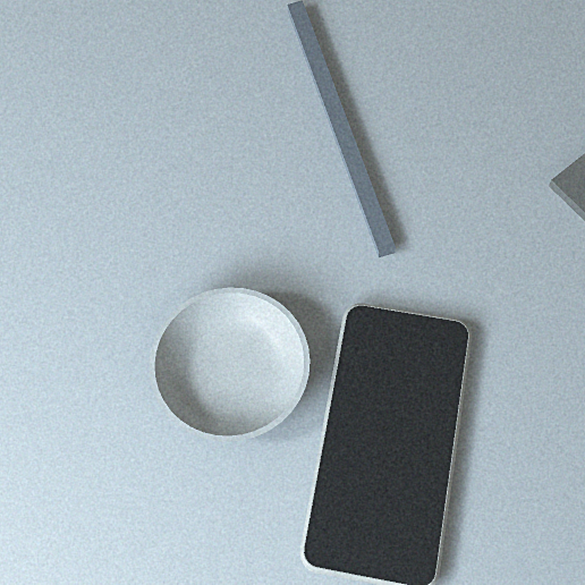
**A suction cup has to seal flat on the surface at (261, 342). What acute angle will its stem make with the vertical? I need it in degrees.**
4

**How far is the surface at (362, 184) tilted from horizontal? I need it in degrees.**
1

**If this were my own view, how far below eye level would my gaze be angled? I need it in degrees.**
69

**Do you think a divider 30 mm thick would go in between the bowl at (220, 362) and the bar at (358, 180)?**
yes

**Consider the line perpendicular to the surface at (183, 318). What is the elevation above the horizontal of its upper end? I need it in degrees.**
32

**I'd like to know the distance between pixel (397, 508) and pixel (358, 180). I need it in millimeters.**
181

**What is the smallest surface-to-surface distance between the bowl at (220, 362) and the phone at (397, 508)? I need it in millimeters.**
15

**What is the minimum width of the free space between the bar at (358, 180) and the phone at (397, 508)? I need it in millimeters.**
30

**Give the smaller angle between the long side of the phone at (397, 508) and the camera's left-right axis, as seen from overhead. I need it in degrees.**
79

